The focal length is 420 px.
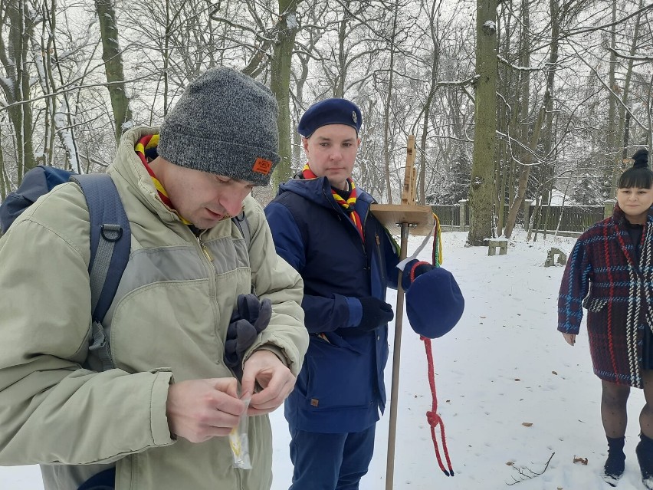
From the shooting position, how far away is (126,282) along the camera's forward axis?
0.99 m

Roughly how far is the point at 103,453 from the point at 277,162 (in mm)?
833

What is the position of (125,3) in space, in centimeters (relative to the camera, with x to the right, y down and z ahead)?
(-376, -452, 793)

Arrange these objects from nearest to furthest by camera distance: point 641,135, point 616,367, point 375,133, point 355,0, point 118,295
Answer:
point 118,295
point 616,367
point 355,0
point 641,135
point 375,133

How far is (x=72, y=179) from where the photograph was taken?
1.08m

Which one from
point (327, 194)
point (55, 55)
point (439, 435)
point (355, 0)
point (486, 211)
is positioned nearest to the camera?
point (327, 194)

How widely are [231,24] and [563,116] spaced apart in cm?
1360

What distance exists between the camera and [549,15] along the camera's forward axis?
10703 millimetres

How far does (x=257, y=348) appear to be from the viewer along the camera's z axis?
119 cm

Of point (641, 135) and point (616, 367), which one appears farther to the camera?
point (641, 135)

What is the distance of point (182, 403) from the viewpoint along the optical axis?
88 centimetres

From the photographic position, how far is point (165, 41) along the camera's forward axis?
5.56 m

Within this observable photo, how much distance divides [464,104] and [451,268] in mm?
17495

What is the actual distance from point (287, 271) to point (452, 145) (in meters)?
24.9

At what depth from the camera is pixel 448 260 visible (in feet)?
29.8

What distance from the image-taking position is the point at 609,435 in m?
2.86

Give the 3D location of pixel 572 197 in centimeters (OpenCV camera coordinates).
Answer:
(1434, -276, 2467)

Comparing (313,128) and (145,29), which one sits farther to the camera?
(145,29)

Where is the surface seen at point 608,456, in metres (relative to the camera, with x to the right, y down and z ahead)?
(1.92, 1.44, 2.88)

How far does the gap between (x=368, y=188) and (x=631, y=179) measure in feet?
72.9

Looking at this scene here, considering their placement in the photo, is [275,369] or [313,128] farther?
[313,128]

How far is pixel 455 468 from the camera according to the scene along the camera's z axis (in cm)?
301

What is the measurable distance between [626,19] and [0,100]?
40.3ft
